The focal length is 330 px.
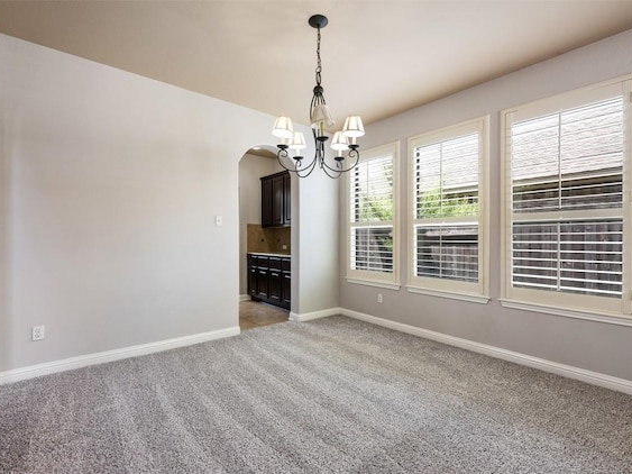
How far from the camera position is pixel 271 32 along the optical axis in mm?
2533

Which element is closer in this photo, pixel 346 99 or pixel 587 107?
pixel 587 107

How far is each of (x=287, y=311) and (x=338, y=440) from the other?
337cm

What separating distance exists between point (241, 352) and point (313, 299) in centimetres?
158

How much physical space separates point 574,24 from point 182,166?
361cm

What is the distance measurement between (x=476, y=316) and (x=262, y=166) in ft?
15.6

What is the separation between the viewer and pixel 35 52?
8.91 feet

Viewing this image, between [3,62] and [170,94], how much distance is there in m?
1.28

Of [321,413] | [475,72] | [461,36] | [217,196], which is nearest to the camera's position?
[321,413]

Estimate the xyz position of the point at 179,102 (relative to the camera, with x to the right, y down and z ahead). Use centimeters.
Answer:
(-147, -144, 349)

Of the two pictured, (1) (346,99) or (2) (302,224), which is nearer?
(1) (346,99)

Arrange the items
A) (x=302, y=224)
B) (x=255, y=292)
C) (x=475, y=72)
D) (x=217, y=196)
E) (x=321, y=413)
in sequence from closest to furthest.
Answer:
(x=321, y=413), (x=475, y=72), (x=217, y=196), (x=302, y=224), (x=255, y=292)

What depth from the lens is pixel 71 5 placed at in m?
2.25

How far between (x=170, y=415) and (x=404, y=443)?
1506 millimetres

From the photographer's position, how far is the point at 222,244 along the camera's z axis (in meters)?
3.84

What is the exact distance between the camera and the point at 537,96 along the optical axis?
3021 mm

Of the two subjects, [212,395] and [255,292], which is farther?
[255,292]

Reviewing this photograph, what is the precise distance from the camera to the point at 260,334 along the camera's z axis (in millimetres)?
3971

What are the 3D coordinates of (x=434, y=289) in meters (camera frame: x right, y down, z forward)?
(1.37, 0.60, 3.81)

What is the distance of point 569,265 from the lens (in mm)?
2820

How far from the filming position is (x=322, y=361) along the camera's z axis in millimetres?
3144

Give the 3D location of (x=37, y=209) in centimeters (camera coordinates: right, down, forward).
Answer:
(-234, -23, 272)

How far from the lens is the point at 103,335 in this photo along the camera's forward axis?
3.04 m
